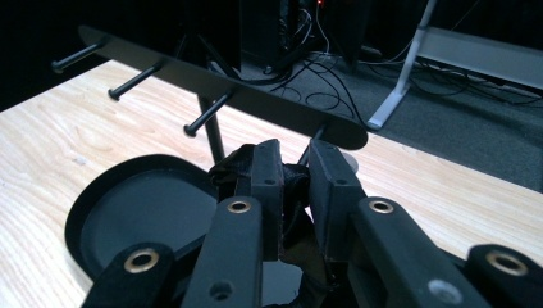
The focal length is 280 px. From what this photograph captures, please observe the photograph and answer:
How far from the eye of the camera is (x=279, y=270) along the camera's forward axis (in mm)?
277

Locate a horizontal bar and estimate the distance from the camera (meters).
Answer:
(256,99), 0.174 meters

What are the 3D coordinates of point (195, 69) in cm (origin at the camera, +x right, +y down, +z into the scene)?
(-5.0, -5.6, 18.5)

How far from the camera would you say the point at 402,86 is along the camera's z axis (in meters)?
1.499

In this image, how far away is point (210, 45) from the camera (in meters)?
1.507

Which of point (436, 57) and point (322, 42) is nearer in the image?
point (436, 57)

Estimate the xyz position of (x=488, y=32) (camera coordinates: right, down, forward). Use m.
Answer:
(1.017, -0.565, 1.291)

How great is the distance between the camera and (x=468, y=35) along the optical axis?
1.256 m

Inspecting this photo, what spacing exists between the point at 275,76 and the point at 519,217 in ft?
4.996

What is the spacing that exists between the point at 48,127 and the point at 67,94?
0.320 ft

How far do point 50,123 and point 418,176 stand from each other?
1.871 ft

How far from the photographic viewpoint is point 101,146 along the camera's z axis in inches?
16.39

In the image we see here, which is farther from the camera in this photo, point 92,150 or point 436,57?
point 436,57

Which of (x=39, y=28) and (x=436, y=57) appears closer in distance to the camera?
(x=39, y=28)

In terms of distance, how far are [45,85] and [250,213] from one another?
53.45 inches

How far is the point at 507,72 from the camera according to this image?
1.247 meters

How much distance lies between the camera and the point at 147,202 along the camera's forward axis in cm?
34.1

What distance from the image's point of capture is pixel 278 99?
164 millimetres
